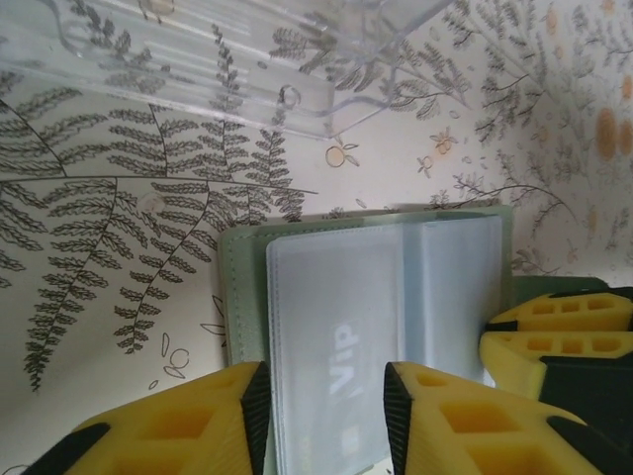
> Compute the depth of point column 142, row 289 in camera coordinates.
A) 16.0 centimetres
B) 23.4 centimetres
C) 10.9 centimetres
C
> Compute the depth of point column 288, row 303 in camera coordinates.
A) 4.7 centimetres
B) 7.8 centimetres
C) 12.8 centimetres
C
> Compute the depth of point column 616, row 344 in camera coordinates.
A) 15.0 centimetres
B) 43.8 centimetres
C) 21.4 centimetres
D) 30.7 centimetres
A
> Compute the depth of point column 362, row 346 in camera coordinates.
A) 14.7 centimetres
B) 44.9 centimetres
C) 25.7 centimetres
A
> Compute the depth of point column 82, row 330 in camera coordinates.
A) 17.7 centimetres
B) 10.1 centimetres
B
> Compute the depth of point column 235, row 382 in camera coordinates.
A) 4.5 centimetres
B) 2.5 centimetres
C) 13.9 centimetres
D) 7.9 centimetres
D
